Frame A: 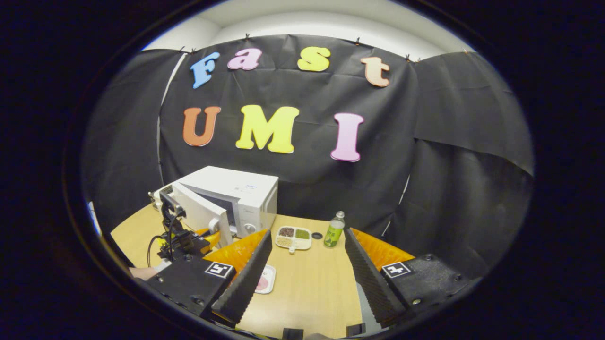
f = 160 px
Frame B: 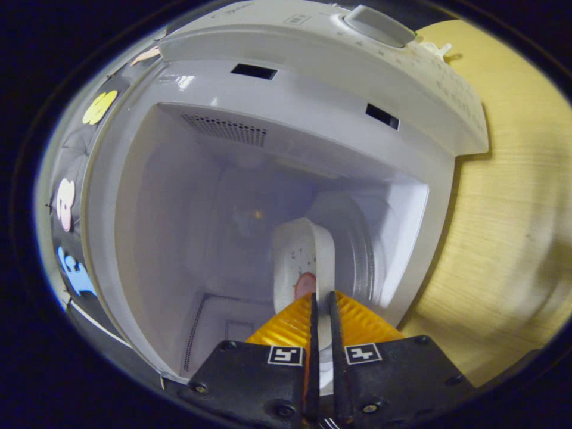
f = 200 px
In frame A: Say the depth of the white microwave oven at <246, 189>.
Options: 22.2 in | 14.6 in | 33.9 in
22.2 in
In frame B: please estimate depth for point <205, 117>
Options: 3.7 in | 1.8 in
3.7 in
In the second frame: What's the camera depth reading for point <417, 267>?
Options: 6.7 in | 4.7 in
4.7 in
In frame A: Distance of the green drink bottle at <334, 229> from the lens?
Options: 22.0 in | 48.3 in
22.0 in
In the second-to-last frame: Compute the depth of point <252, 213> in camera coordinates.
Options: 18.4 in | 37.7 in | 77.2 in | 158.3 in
18.4 in
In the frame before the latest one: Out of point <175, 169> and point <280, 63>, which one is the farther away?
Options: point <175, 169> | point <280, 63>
point <175, 169>
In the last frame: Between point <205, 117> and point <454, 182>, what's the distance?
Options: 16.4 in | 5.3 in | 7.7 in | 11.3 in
7.7 in
